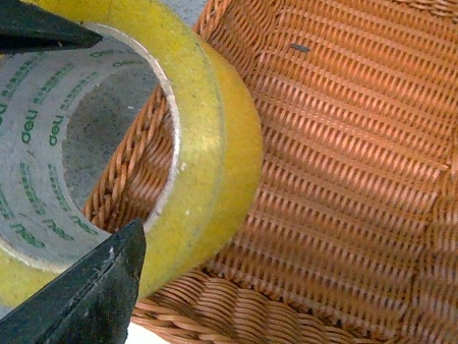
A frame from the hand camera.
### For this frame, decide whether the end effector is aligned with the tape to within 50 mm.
No.

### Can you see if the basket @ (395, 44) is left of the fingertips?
No.

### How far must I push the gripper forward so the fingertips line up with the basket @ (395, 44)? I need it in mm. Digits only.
259

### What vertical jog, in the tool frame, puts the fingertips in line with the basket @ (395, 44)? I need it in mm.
32 down

